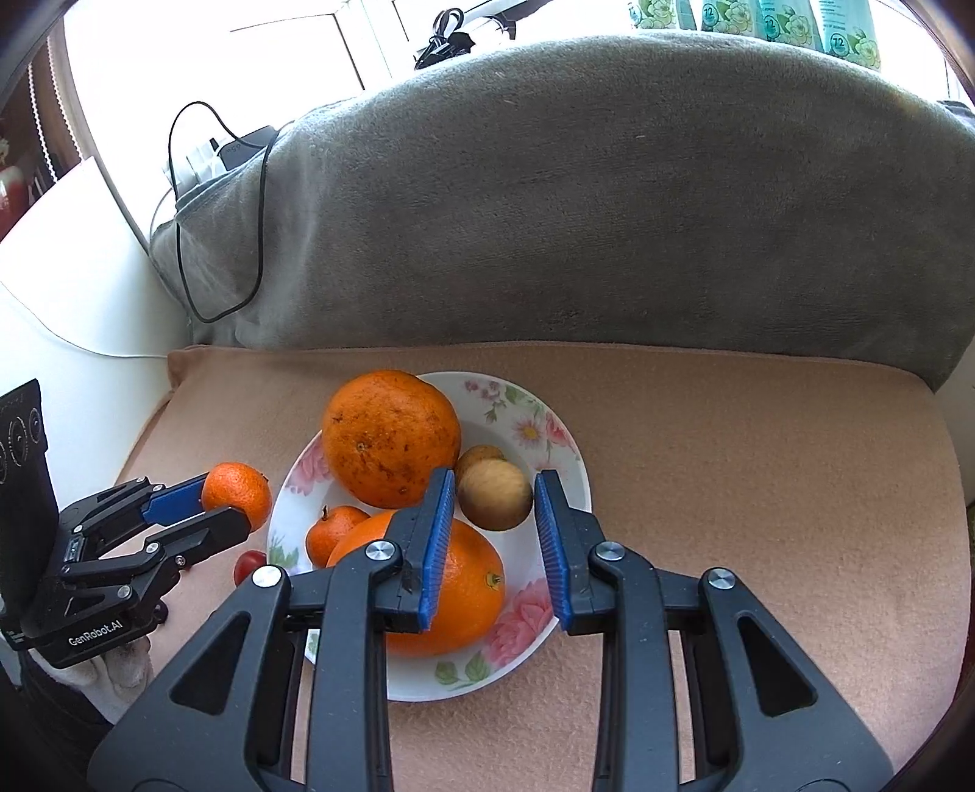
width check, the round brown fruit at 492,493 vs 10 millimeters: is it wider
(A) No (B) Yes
(B)
